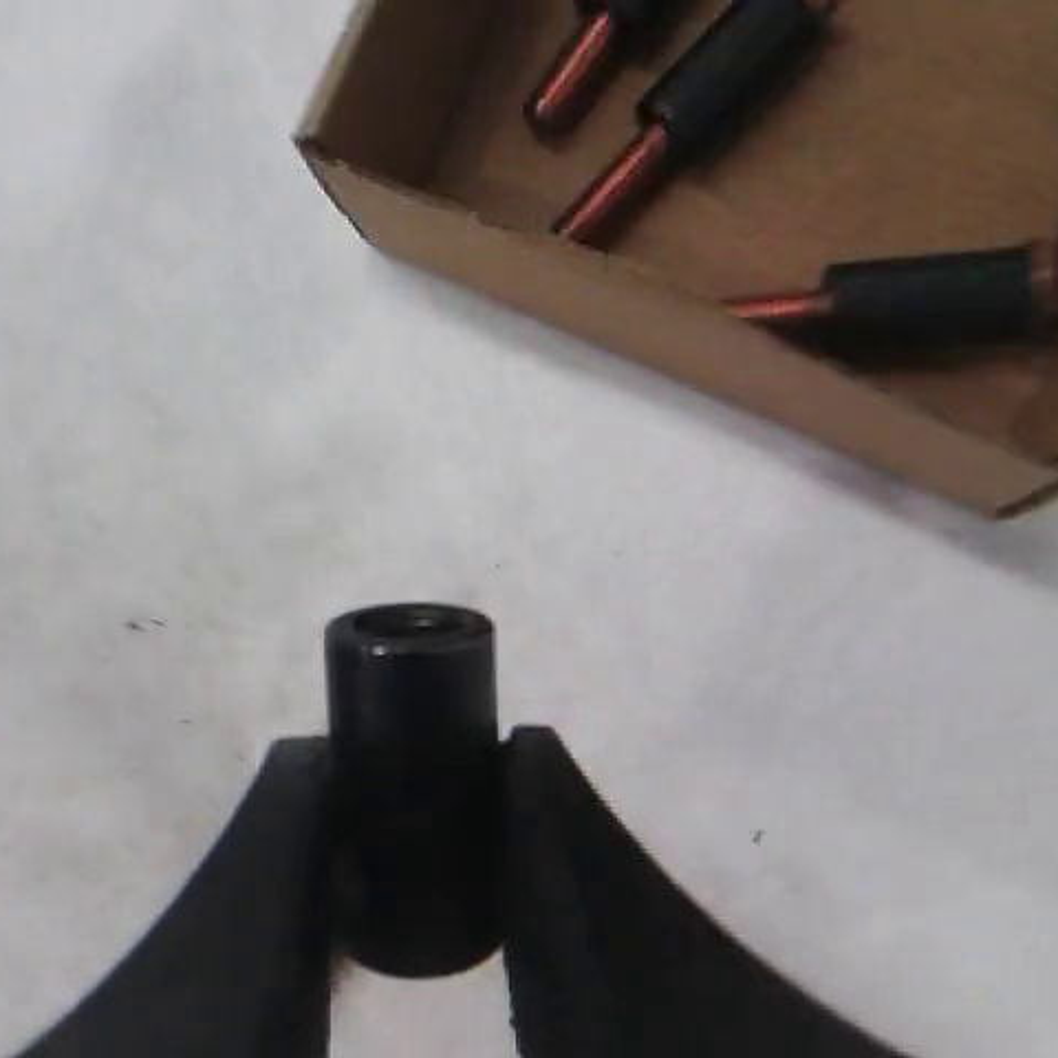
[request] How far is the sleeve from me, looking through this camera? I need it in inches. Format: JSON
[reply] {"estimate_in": 4}
